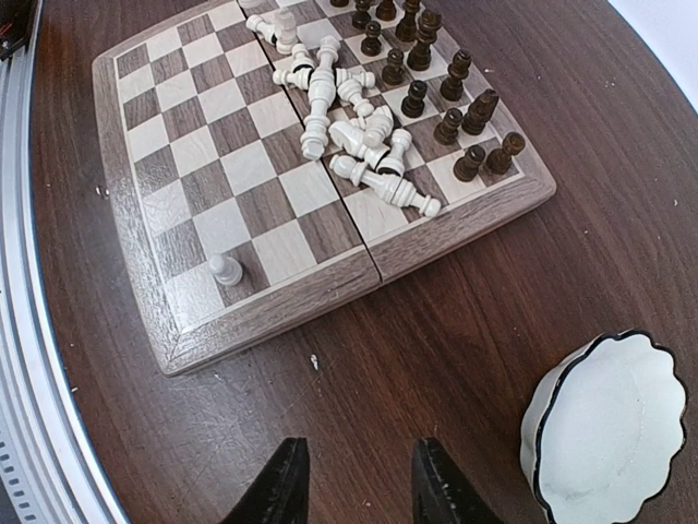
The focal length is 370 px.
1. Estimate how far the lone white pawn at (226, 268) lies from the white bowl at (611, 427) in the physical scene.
approximately 28 centimetres
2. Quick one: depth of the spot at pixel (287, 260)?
approximately 21 centimetres
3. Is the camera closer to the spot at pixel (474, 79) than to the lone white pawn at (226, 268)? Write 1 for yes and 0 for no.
0
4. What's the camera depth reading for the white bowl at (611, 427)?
approximately 21 centimetres
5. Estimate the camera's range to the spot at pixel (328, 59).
approximately 23 centimetres
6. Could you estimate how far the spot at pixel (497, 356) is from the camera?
approximately 23 centimetres
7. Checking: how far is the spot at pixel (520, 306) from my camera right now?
approximately 23 centimetres
